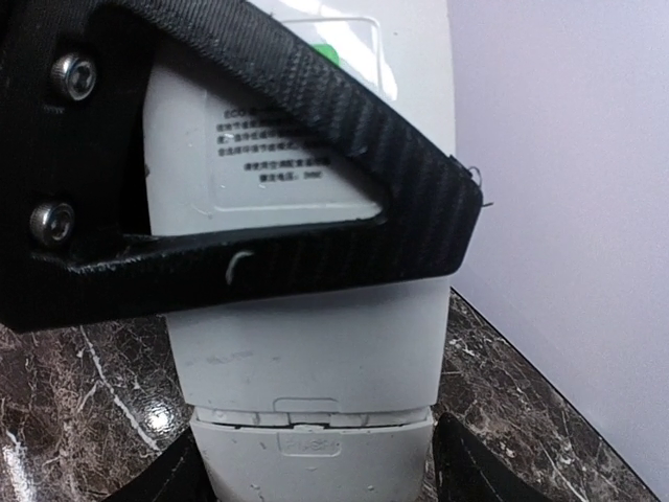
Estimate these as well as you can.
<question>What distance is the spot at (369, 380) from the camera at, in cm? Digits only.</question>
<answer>6.6</answer>
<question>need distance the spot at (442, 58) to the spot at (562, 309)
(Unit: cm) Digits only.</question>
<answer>54.9</answer>
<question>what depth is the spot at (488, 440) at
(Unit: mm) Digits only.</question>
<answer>356</answer>
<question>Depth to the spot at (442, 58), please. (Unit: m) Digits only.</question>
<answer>0.051</answer>
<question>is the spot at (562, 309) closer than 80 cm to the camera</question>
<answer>yep</answer>
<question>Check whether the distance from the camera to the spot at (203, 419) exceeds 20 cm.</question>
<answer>nope</answer>
